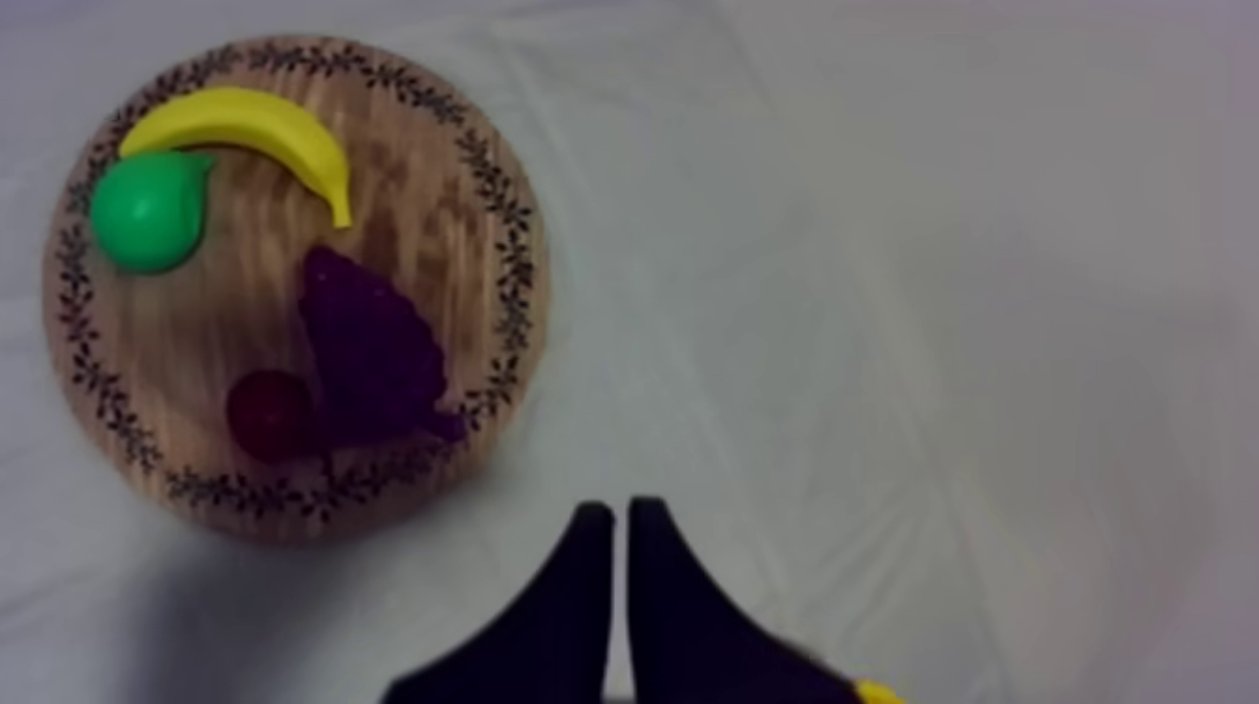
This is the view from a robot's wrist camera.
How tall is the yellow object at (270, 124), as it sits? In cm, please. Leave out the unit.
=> 3.0
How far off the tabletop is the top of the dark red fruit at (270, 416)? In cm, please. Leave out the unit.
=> 3.9
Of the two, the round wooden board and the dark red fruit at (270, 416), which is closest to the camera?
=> dark red fruit
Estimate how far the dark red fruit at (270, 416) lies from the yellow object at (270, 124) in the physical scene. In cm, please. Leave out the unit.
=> 16.1
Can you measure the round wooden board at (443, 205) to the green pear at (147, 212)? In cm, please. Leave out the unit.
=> 17.9
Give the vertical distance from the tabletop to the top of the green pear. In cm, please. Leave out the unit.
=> 5.3
